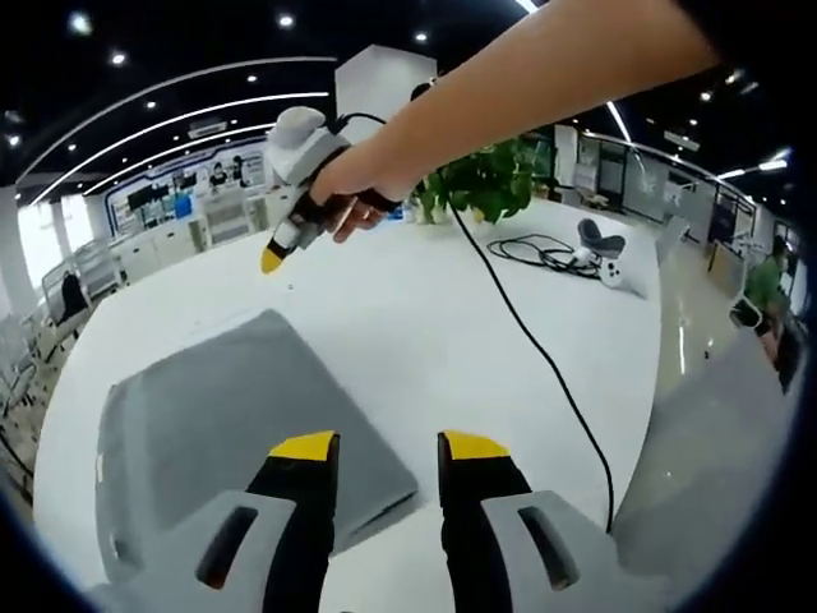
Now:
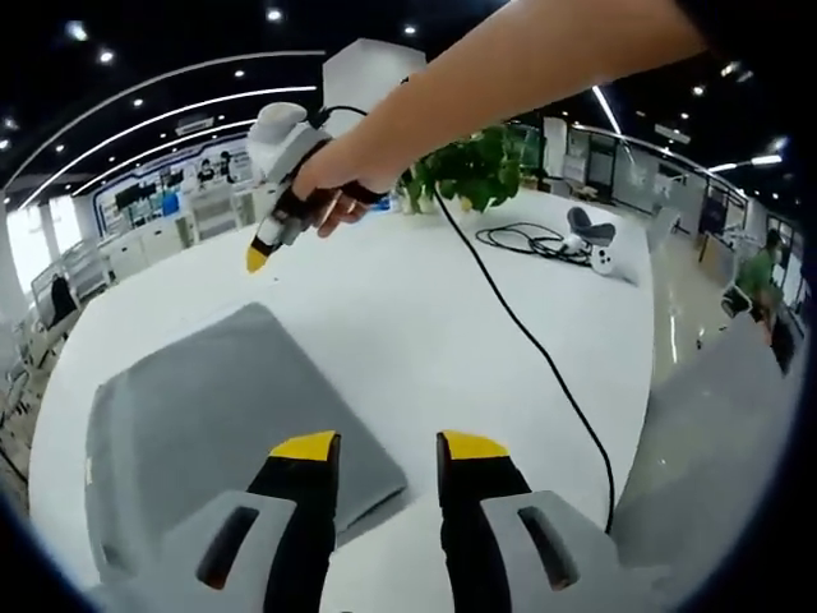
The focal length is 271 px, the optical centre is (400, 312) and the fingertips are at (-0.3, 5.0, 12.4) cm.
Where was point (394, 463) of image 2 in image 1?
[406, 469]
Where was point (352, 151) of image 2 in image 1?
[371, 158]
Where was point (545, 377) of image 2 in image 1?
[552, 388]
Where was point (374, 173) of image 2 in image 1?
[390, 181]
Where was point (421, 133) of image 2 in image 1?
[439, 143]
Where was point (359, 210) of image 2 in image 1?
[374, 216]
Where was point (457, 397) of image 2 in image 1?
[466, 405]
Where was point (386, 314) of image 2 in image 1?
[400, 324]
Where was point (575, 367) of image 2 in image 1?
[581, 379]
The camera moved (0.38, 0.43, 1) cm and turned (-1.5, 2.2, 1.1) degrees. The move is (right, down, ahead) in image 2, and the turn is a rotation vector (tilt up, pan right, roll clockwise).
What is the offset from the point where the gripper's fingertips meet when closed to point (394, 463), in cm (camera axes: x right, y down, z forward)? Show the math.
Match in image 1: (406, 469)
Lens distortion: too large to triangulate
Estimated depth ≈ 19.5 cm
Right of the camera ≈ -0.5 cm
Down from the camera ≈ 12.3 cm
Offset = (right, down, depth) - fingertips = (-0.5, 12.3, 19.5) - (-0.3, 5.0, 12.4) = (-0.2, 7.3, 7.1) cm
If I closed now, would that point be between the fingertips? no
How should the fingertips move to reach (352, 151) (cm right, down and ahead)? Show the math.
Match in image 1: (371, 158)
Lens distortion: too large to triangulate
Estimated depth ≈ 19.0 cm
Right of the camera ≈ -3.9 cm
Down from the camera ≈ -13.1 cm
Offset = (right, down, depth) - fingertips = (-3.9, -13.1, 19.0) - (-0.3, 5.0, 12.4) = (-3.6, -18.1, 6.6) cm
If I closed now, would that point be between the fingertips? no
